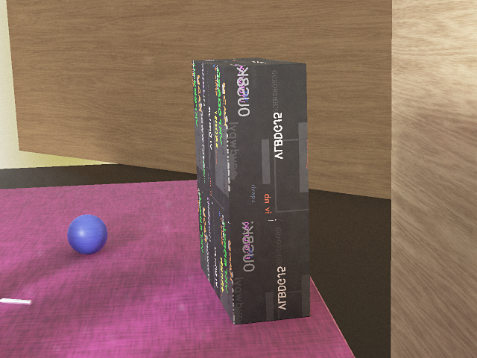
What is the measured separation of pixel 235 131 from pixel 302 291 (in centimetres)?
13.3

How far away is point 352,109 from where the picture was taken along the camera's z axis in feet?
12.476

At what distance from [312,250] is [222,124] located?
94.29 inches

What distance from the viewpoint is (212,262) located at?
0.655 metres

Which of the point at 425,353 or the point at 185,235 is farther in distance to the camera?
the point at 425,353

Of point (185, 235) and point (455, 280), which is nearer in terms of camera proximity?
point (185, 235)

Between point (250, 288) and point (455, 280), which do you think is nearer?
point (250, 288)

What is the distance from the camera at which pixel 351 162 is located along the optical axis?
3859mm

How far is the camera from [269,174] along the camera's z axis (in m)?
0.562

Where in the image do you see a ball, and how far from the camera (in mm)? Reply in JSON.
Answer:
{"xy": [87, 234], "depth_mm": 758}

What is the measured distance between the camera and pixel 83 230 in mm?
758

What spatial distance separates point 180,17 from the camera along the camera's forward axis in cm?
447.0

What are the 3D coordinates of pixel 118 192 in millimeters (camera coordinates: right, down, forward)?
(-167, 18, 1083)

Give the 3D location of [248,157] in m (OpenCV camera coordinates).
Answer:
(0.007, -0.015, 0.557)

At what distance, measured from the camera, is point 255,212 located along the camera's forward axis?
0.565 m

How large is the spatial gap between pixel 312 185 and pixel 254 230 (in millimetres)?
3493

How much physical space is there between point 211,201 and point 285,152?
0.331ft

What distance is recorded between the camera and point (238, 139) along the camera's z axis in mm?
553
